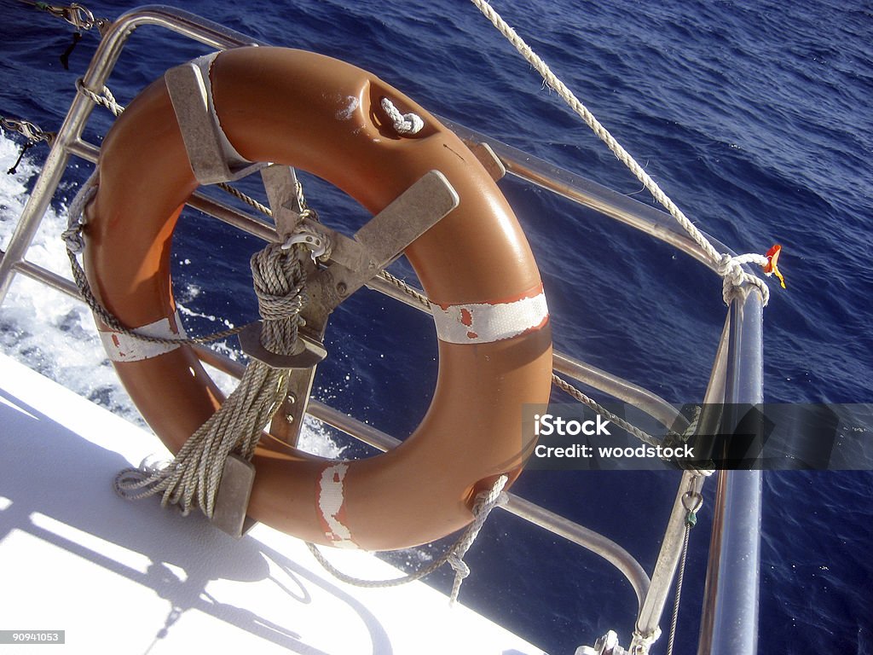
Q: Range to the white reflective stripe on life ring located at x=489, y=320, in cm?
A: 154.7cm
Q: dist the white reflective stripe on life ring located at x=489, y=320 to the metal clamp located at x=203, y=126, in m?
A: 0.460m
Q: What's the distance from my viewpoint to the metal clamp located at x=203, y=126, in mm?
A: 1560mm
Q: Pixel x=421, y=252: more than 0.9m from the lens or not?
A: yes
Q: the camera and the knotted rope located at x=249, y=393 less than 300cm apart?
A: yes
